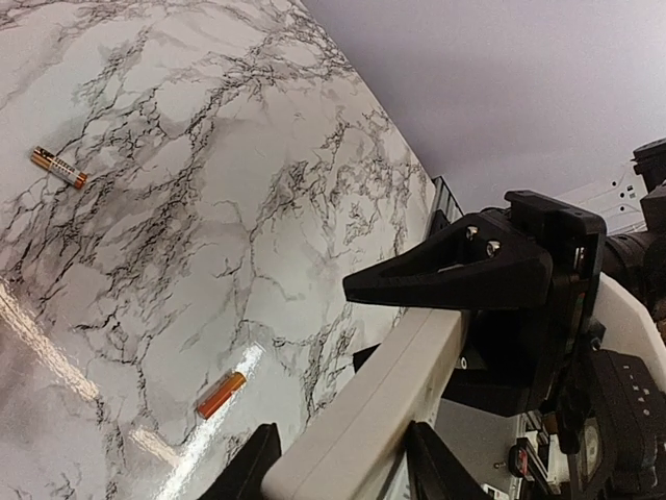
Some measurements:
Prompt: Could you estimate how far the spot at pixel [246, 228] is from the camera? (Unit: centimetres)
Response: 28.9 centimetres

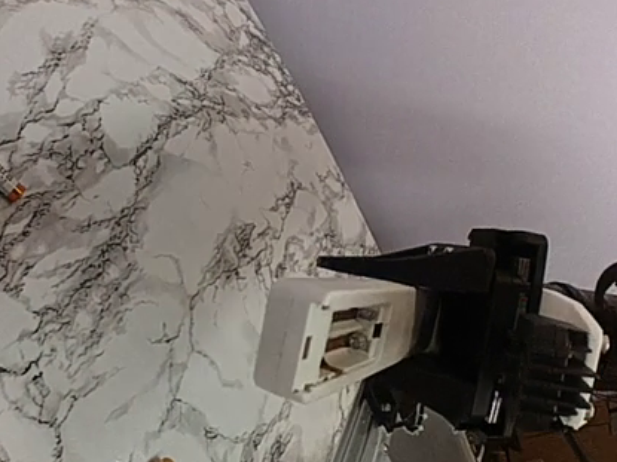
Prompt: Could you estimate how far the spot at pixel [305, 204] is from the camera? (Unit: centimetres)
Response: 57.2 centimetres

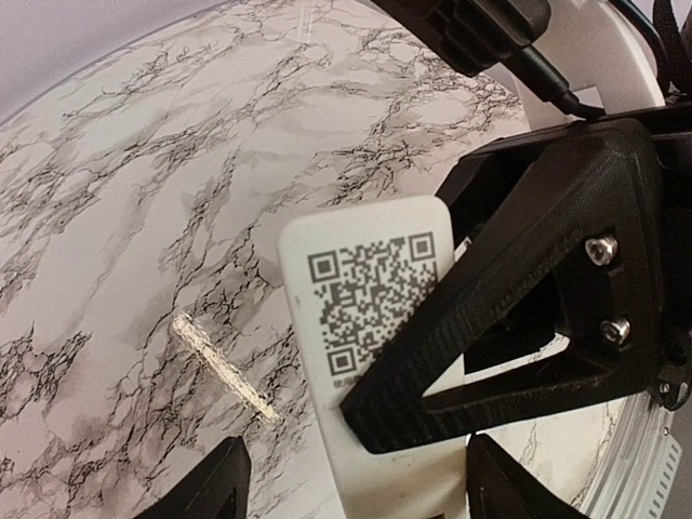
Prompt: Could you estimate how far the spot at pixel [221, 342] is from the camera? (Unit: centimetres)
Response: 23.4 centimetres

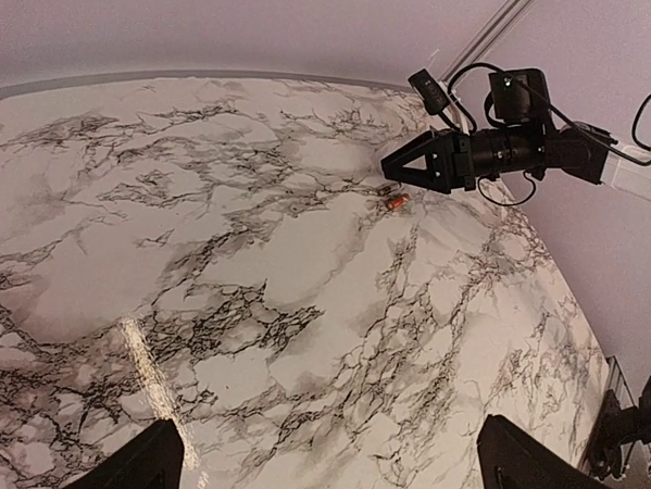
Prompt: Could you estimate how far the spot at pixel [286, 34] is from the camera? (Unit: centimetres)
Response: 46.8 centimetres

